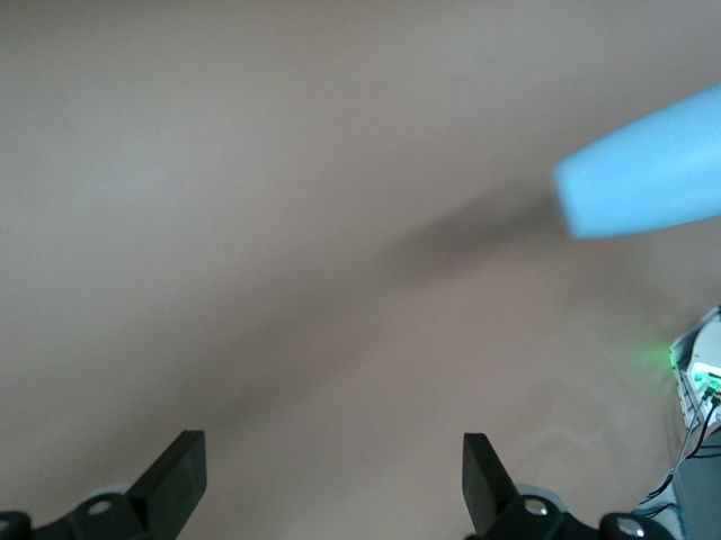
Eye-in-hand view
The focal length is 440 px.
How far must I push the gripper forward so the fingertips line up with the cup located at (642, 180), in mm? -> 132 mm
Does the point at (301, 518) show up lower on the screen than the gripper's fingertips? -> yes
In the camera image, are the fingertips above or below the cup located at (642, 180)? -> below
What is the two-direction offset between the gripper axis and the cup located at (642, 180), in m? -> 0.19 m right, 0.11 m up
